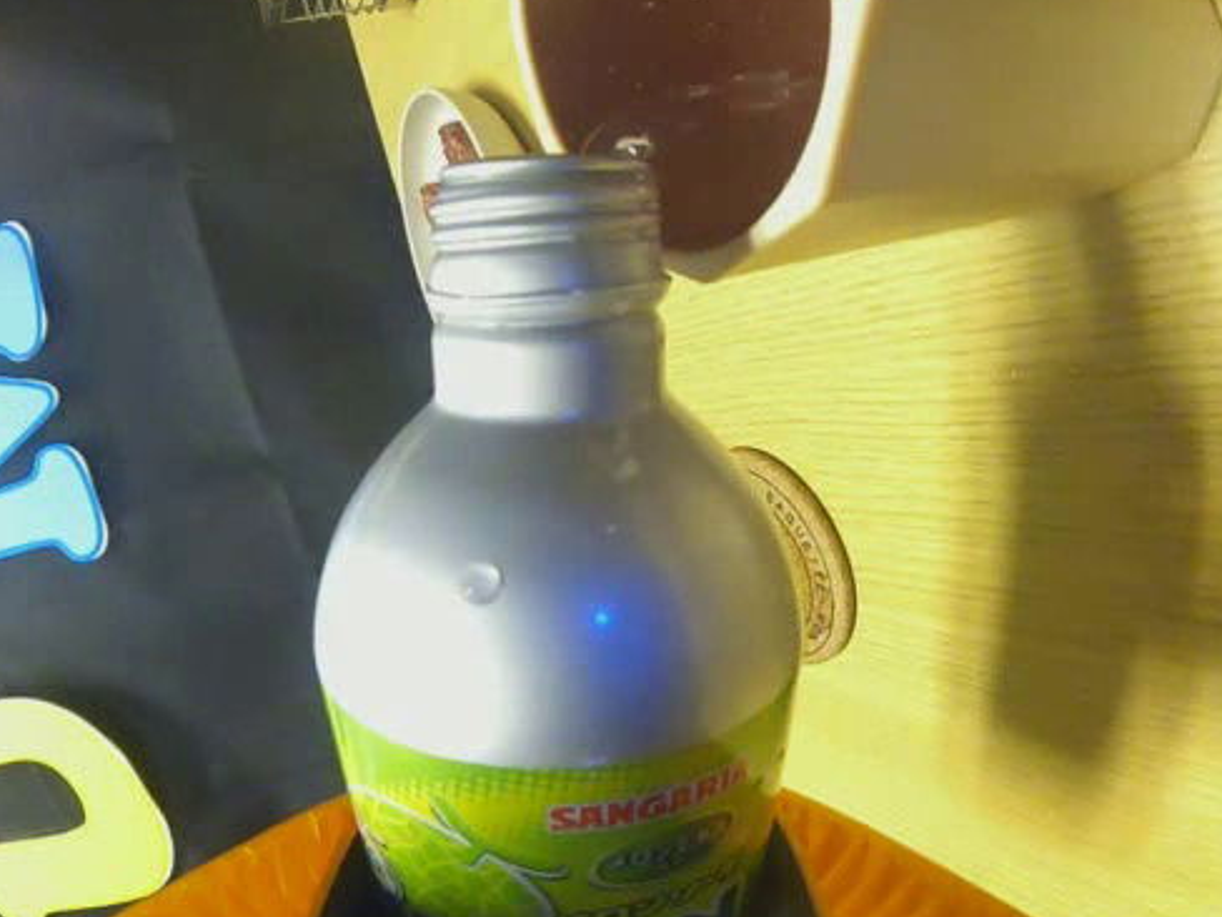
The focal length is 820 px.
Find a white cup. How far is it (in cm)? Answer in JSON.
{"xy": [975, 43], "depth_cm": 8.8}
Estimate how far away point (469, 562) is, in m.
0.086
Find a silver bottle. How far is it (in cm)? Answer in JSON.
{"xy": [549, 544], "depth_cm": 8.6}
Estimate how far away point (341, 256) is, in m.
0.702
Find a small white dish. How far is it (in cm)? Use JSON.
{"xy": [441, 144], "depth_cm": 44.6}
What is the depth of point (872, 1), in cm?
7.9
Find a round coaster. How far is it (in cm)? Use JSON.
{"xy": [812, 549], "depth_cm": 32.1}
